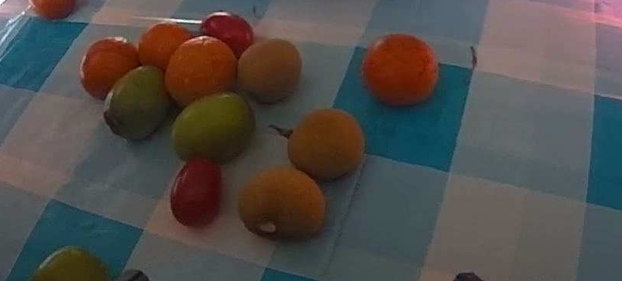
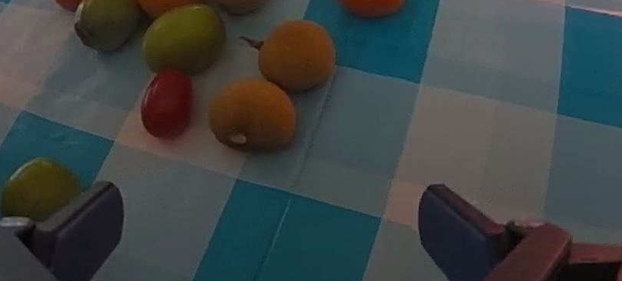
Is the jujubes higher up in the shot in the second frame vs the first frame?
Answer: Yes.
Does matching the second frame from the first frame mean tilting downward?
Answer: Yes.
